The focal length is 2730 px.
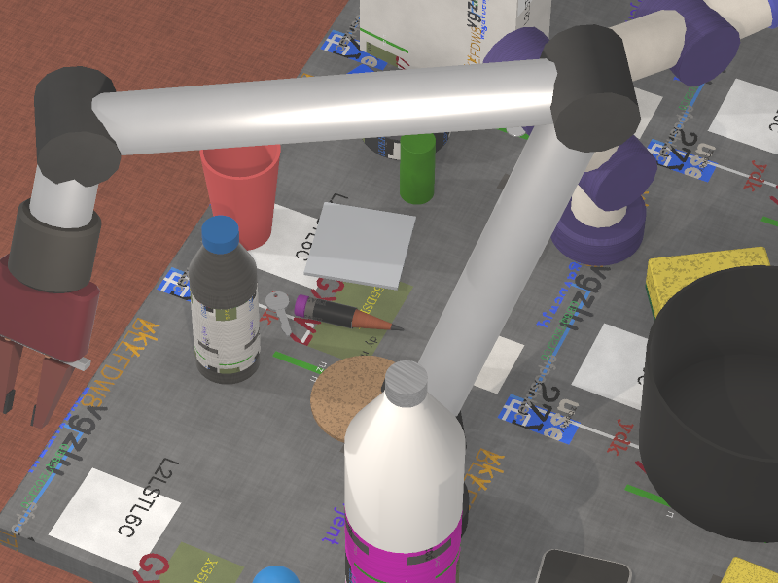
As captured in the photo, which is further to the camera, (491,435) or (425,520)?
(491,435)

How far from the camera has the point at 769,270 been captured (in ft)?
7.351

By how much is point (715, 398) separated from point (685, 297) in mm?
109

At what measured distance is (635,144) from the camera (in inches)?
90.92

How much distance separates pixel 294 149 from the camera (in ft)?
8.115

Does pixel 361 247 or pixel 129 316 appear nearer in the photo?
pixel 361 247

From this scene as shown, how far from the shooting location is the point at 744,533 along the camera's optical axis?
219.8cm

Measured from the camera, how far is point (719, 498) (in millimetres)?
2172

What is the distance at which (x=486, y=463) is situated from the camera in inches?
88.70

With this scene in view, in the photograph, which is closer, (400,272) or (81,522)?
(81,522)

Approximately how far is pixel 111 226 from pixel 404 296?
1174mm

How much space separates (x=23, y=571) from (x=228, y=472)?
96.0cm

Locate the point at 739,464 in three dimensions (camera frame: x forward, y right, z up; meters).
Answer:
(2.126, 0.273, -0.135)

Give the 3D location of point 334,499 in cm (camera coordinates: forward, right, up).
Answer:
(222.9, -4.5, -17.0)

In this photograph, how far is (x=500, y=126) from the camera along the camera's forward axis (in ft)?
6.075

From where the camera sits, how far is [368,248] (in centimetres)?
239.4

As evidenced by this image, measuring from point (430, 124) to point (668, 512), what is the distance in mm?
512
